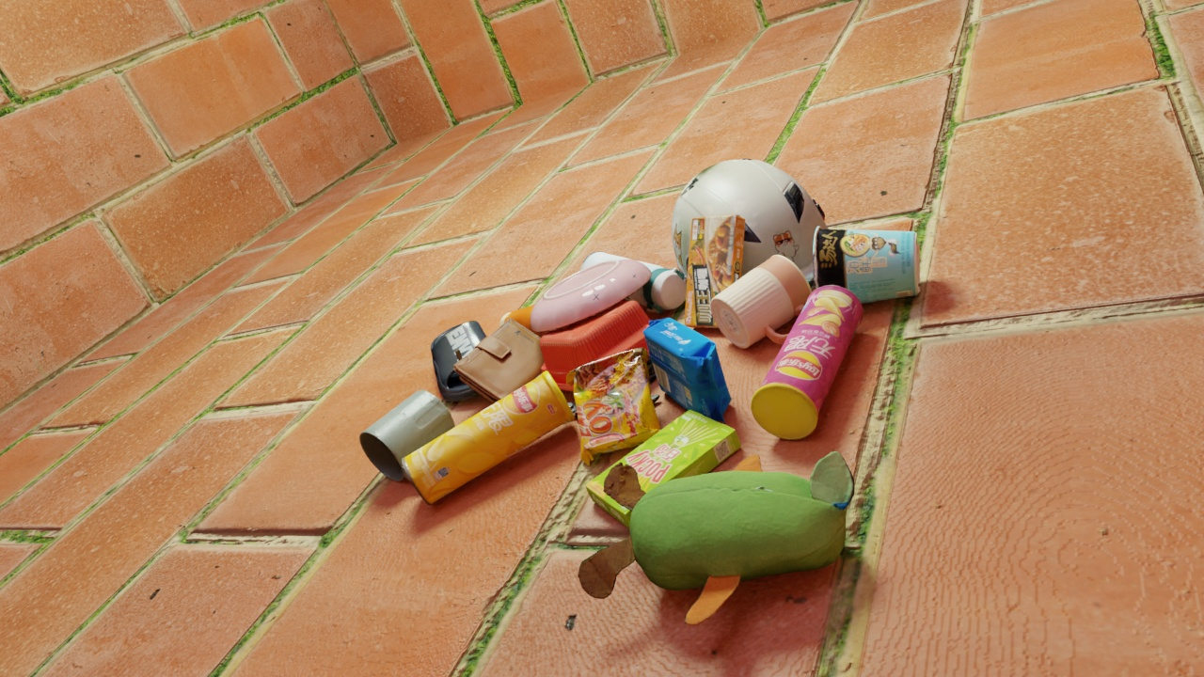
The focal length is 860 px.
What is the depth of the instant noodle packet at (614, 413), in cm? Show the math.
Edge pixels: (610, 354), (626, 448)
Physical size parallel to the image plane ~ 11.5 cm
Size in pixels = sqrt((626 - 610)**2 + (448 - 354)**2) = 95 px
Distance = focal length * physical size / size in pixels = 860 * 11.5 / 95 = 104.1 cm
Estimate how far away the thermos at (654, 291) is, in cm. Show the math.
Edge pixels: (580, 268), (685, 295)
Physical size parallel to the image plane ~ 17.0 cm
Size in pixels = sqrt((685 - 580)**2 + (295 - 268)**2) = 108 px
Distance = focal length * physical size / size in pixels = 860 * 17.0 / 108 = 135.4 cm
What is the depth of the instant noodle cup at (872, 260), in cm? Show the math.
Edge pixels: (814, 266), (918, 266)
Physical size parallel to the image plane ~ 13.0 cm
Size in pixels = 918 - 814 = 104 px
Distance = focal length * physical size / size in pixels = 860 * 13.0 / 104 = 107.5 cm
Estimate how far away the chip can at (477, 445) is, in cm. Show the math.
Edge pixels: (413, 484), (562, 392)
Physical size parallel to the image plane ~ 22.0 cm
Size in pixels = sqrt((562 - 413)**2 + (484 - 392)**2) = 175 px
Distance = focal length * physical size / size in pixels = 860 * 22.0 / 175 = 108.1 cm
